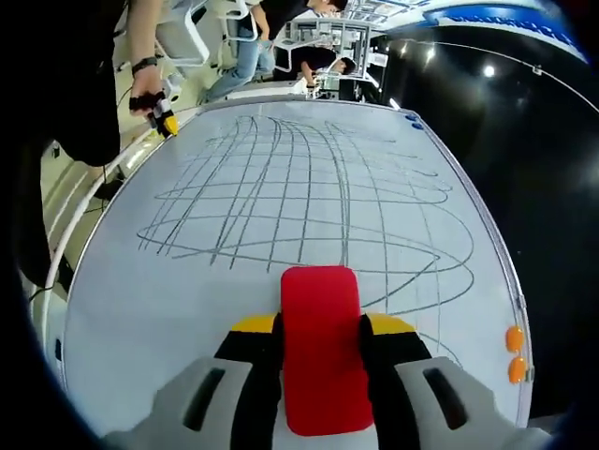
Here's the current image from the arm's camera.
### Please report the distance between the lens and the red eraser at (x=321, y=355). Answer in cm. Leave out the unit.
9.5

### Please verify whether the lens is less than 8.1 centimeters from the scribbled grid at (x=299, y=198).
Nope

### Is the surface at (x=203, y=112) set back farther from the camera than the whiteboard at (x=234, y=291)?
Yep

### Need depth of the surface at (x=301, y=122) from the camera. Answer in cm. Leave out the unit.
32.6

### How much farther off is the surface at (x=440, y=322) than the surface at (x=317, y=363) (cm)? Leave out the unit.
2.7

### Along the viewing direction, how far away is the surface at (x=456, y=311) (cm)? Leave out the unit.
12.3

### From this vantage point, how far off is the surface at (x=248, y=270) (cm)? Leave out the unit.
14.7

